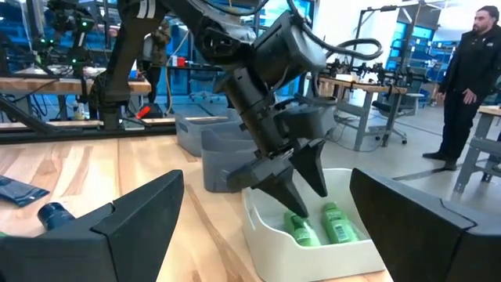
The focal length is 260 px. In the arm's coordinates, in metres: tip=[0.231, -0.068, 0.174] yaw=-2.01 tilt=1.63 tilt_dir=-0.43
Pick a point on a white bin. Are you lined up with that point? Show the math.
White bin: pixel (287, 262)
Going straight down, the gripper lands: below the image
Error right in the image ≈ 0.039 m
Error up in the image ≈ 0.120 m
Image right, in the arm's axes = (cos(yaw), sin(yaw)) = (cos(-2.01), sin(-2.01)) = (-0.425, -0.905)
Image up, in the arm's axes = (-sin(yaw), cos(yaw)) = (0.905, -0.425)
Move = error right · image right + error up · image up = 0.039 · (-0.425, -0.905) + 0.120 · (0.905, -0.425) = (0.092, -0.086) m
New position = tip + move = (0.231, -0.068) + (0.092, -0.086) = (0.323, -0.154) m
Length of the move = √(0.092² + (-0.086)²) = 0.126 m
Lined up (within 0.02 m)? 0.126 ≥ 0.02, so no
